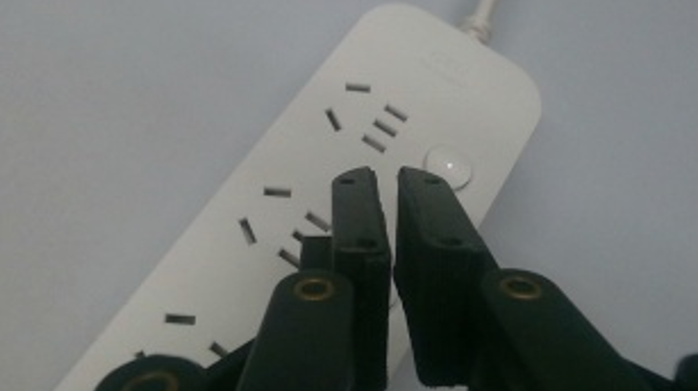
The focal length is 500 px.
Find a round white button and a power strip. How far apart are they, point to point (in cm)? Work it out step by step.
Round white button: pixel (446, 162), depth ≈ 14.6 cm
Power strip: pixel (417, 101), depth ≈ 15.3 cm
Gap in the image plane ≈ 2.1 cm
Depth gap = 15.3 - 14.6 = 0.7 cm
Total distance = sqrt(gap in the image plane^2 + depth gap^2) = sqrt(2.1^2 + 0.7^2) = 2.2 cm
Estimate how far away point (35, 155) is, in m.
0.17
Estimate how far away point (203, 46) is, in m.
0.19
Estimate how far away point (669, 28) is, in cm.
21.5
